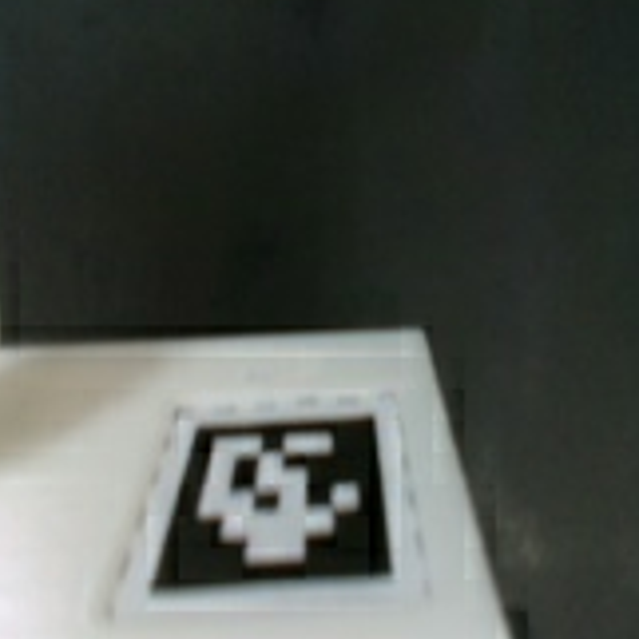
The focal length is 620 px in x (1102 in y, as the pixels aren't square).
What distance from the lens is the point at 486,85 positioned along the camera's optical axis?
12.6 cm

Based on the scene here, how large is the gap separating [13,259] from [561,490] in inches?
4.88

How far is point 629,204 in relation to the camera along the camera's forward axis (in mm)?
129

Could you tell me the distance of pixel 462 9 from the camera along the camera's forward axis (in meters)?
0.12

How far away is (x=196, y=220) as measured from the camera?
13.3 cm

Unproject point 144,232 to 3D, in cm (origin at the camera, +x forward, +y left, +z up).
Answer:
(13.4, 3.7, 1.0)

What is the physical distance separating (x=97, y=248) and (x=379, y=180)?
0.197 ft

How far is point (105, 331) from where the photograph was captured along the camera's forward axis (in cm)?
13.8

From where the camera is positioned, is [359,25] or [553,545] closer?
[359,25]

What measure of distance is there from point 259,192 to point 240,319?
0.055 ft

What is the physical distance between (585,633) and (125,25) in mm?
129

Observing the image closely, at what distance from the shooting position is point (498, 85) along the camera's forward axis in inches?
4.95

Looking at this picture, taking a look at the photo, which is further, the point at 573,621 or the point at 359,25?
the point at 573,621

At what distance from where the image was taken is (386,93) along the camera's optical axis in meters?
0.13

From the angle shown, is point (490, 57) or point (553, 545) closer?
point (490, 57)

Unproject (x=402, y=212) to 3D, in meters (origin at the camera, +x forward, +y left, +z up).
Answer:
(0.131, -0.018, 0.013)

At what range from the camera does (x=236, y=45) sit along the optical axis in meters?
0.13

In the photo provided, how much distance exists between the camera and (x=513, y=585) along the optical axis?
0.483 ft

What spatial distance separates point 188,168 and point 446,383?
61mm

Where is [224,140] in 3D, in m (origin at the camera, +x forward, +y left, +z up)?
(0.130, 0.020, 0.021)

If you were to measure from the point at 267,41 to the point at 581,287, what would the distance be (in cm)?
7.2
